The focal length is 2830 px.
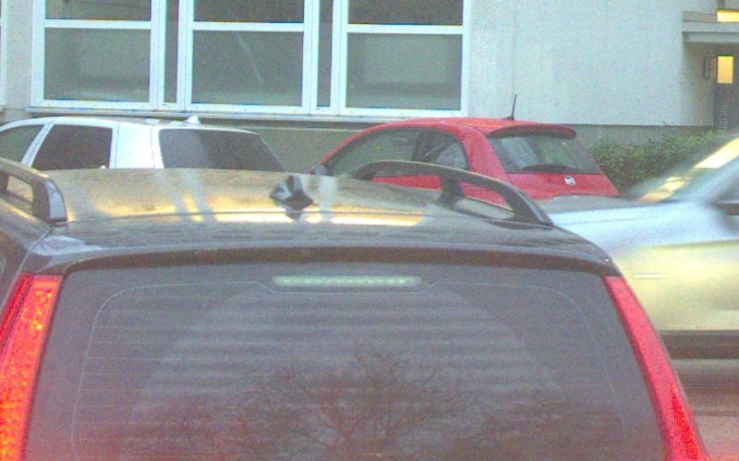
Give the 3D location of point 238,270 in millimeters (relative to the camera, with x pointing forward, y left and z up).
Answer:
(5099, 236, -70)

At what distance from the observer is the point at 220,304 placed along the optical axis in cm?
511

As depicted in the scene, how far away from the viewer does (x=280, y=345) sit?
16.7 ft

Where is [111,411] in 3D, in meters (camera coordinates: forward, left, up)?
(4.99, 0.45, -0.31)

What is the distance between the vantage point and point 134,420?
16.3ft

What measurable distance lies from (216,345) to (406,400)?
36cm

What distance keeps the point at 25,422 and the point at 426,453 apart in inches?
28.1

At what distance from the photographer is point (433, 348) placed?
202 inches

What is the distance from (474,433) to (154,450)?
57 cm

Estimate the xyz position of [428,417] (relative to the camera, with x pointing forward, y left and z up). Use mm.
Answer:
(5195, -108, -340)

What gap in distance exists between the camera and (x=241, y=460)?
5024 mm

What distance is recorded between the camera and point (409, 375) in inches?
202

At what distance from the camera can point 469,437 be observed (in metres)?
5.16

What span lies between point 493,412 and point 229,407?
0.50m

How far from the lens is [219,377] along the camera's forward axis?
508 cm

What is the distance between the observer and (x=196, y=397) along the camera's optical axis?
16.5ft
